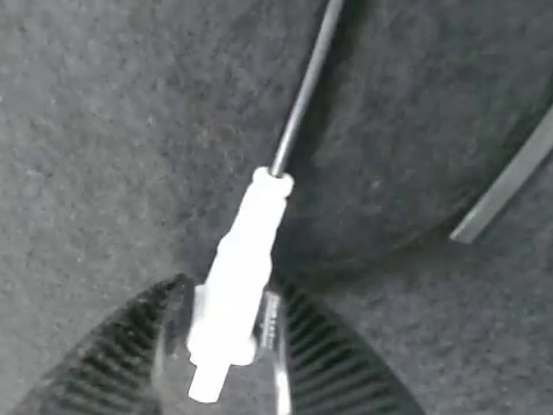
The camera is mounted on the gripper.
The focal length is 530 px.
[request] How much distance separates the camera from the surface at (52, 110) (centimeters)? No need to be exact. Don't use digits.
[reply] Twelve centimetres
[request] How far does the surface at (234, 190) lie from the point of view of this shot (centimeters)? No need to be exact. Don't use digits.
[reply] Eleven centimetres
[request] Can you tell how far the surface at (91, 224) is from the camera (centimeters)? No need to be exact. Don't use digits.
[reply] Thirteen centimetres
